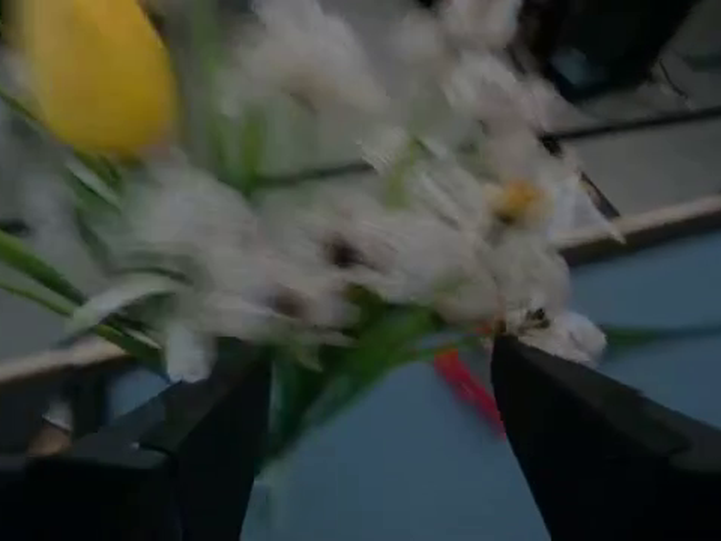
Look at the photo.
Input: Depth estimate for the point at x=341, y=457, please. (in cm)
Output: Maybe 36.5 cm.
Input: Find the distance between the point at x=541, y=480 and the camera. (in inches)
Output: I'd estimate 3.4 in.
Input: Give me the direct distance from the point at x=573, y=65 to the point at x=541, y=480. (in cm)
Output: ~265.7 cm
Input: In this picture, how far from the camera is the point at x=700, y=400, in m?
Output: 0.441 m, roughly.
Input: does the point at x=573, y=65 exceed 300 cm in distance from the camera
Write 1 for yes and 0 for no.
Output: 0
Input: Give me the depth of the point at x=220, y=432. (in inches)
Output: Looks like 2.9 in.
